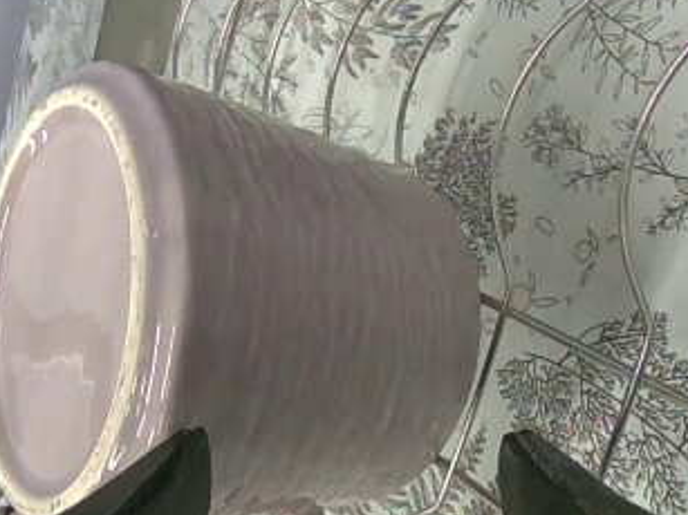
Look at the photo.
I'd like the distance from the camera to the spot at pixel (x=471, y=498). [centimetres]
26.2
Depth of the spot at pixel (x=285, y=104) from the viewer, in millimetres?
382
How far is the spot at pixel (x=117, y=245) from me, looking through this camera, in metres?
0.164
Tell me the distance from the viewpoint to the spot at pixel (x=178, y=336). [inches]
5.9
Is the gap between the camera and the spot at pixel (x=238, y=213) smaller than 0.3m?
yes
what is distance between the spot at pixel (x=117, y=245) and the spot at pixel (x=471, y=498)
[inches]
5.8
